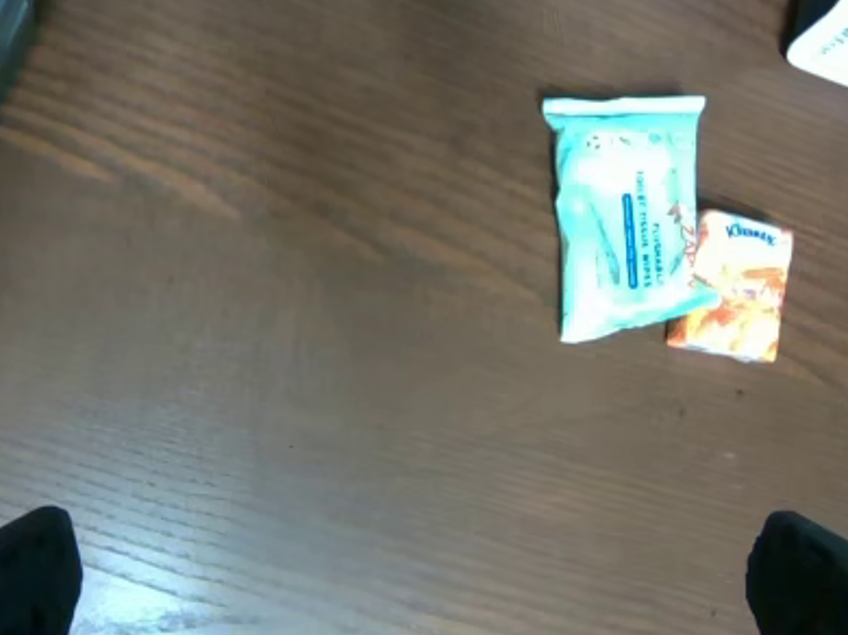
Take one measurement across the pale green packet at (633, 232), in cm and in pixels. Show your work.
Physical size ≈ 12.2 cm
Endpoints: (623, 99), (640, 325)
Size in pixels = sqrt((640 - 623)^2 + (325 - 99)^2) = 227 px
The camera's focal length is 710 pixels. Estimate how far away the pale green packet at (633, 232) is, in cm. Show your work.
Depth = focal length * physical size / size in pixels = 710 * 12.2 / 227 = 38.2 cm
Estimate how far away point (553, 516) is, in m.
0.373
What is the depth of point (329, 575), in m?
0.345
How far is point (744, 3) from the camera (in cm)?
42.4
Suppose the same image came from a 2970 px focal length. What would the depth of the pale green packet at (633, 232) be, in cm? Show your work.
Depth = focal length * physical size / size in pixels = 2970 * 12.2 / 227 = 159.6 cm
